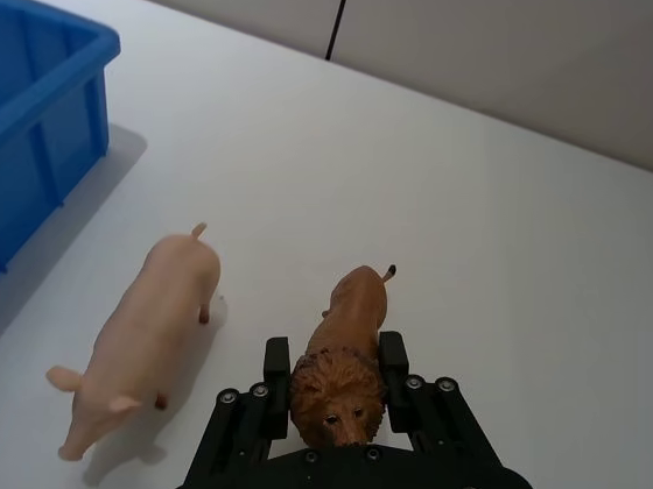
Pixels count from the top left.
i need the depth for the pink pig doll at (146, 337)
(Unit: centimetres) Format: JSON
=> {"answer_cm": 16.3}
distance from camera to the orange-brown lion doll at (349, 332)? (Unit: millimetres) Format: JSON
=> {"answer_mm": 167}
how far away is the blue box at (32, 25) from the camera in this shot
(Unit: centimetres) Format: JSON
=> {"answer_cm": 23.6}
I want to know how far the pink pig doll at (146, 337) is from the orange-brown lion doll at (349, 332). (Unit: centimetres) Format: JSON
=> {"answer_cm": 7.3}
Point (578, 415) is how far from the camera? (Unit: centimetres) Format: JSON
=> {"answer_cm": 23.9}
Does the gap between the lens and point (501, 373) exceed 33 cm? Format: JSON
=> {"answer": false}
